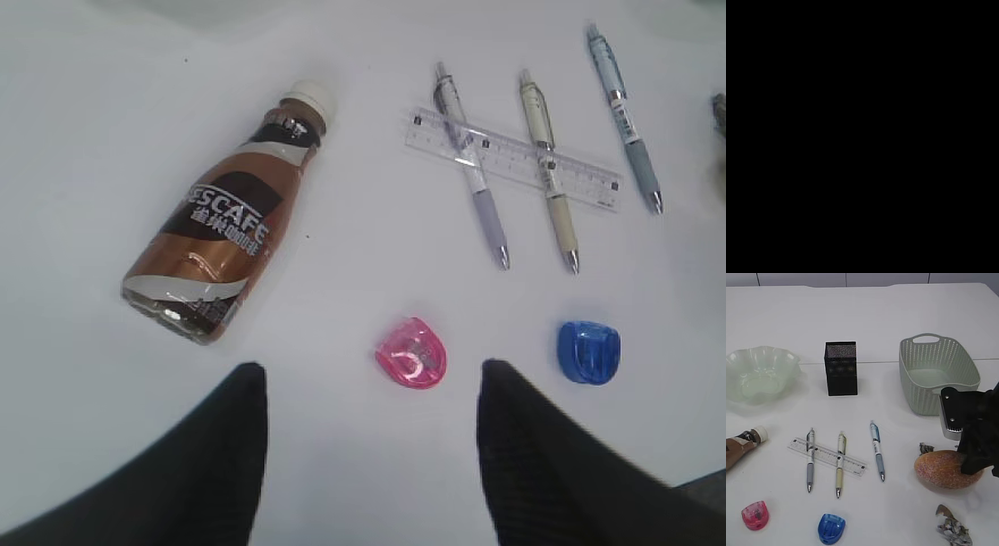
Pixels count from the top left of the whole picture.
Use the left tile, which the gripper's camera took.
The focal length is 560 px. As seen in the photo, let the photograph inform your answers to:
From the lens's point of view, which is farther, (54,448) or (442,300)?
(442,300)

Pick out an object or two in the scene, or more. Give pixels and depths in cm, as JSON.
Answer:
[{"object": "pink sharpener", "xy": [411, 353], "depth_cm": 34.1}, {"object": "coffee bottle", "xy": [233, 222], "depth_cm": 28.6}]

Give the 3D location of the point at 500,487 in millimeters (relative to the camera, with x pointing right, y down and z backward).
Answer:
(25, 43, -104)

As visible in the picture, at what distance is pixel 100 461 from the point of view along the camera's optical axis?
1.011 feet

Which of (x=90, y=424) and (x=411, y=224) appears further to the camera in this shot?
(x=411, y=224)

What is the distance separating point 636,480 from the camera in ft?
0.246

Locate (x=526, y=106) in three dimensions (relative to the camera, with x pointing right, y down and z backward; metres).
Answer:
(0.115, -0.105, -0.399)

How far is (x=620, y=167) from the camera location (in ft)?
1.351

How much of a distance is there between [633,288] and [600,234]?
0.147ft

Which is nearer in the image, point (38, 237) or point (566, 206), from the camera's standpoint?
point (38, 237)

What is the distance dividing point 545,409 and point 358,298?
26.2 centimetres

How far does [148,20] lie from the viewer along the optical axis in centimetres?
35.2

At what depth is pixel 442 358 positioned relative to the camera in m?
0.342

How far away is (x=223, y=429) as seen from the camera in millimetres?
89

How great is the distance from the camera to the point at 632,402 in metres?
0.385

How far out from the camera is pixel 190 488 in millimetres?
74

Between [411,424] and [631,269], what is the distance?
0.637 feet

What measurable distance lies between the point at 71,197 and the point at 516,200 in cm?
28.3
